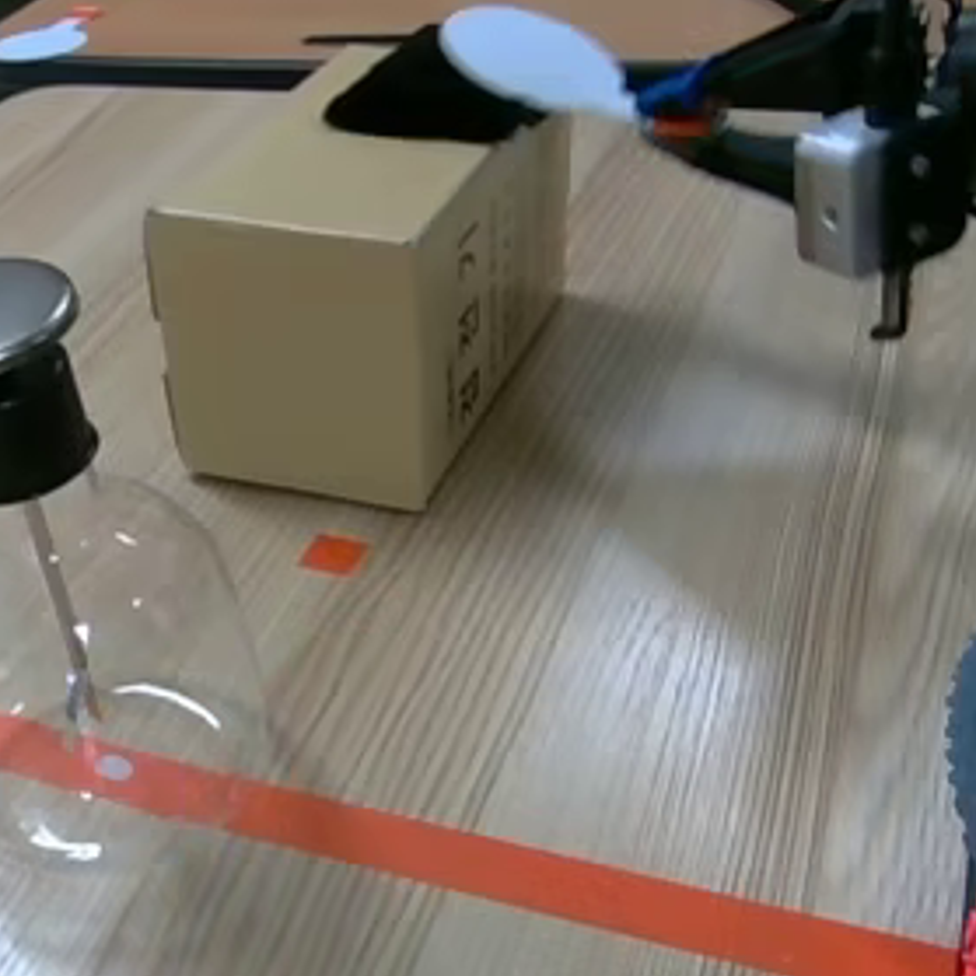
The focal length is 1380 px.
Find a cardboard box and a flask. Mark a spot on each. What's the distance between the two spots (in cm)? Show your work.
Cardboard box: at (348, 285), depth ~ 44.1 cm
Flask: at (75, 662), depth ~ 33.8 cm
Difference in the image plane ~ 13.7 cm
Depth difference = 44.1 - 33.8 = 10.3 cm
Distance = sqrt(difference in the image plane**2 + depth difference**2) = sqrt(13.7**2 + 10.3**2) = 17.1 cm
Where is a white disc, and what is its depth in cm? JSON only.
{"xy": [543, 61], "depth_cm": 49.6}
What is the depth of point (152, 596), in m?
0.349
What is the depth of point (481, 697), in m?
0.415
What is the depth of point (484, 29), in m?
0.504
